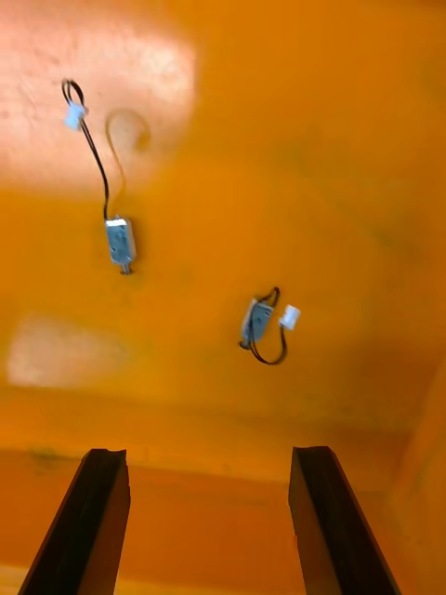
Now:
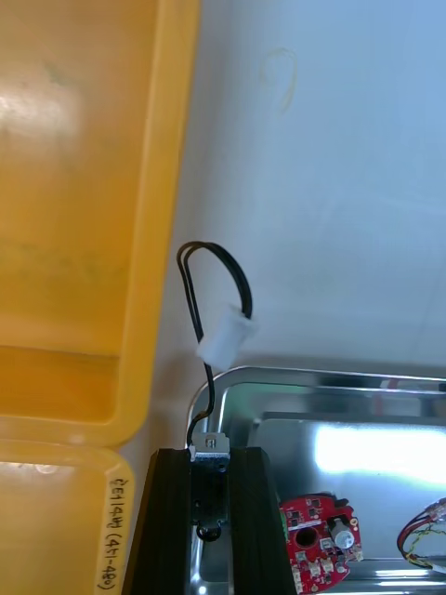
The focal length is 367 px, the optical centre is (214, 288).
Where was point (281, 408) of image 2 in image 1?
out of view
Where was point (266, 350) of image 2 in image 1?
out of view
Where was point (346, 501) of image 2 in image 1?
out of view
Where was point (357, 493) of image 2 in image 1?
out of view
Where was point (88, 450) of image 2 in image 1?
out of view
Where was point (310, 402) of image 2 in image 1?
out of view
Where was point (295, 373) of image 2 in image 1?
out of view
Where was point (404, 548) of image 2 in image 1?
out of view
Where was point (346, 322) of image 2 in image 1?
out of view
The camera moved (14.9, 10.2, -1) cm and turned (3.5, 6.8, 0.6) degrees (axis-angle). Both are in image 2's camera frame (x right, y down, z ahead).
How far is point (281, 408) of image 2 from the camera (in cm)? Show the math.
Match in image 1: out of view, so can't triangulate
Depth by eye ≈ 27.6 cm
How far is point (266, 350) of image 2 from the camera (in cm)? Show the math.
Match in image 1: out of view, so can't triangulate
Depth by eye ≈ 26.3 cm
